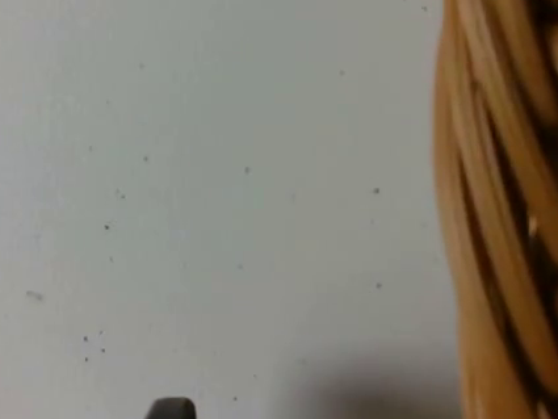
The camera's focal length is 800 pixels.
For the log: distance between the spot at (374, 218) and the spot at (373, 89)? (Unit: meters) Just the number.
0.021

Measure how far the spot at (381, 20) and the spot at (448, 276) are from each other. (Unit: meters) Just the number.
0.044

Find the depth of the spot at (448, 276). (Unit: meters) Just the number.
0.138

In this picture, how far from the camera is the spot at (381, 20)? (Unit: meters) Just the number.
0.132

Measure how far the spot at (314, 414) and the spot at (284, 361) are from each other. (Unit: meters) Just the number.
0.011

Looking at this photo, what's the depth of the spot at (374, 218)? (Unit: meters) Just the number.
0.136

Depth of the spot at (284, 361) from the viewer? (Unit: meters) Just the number.
0.139

What's the distance to the spot at (314, 414) from the camera position? (Unit: meters) Just the number.
0.140

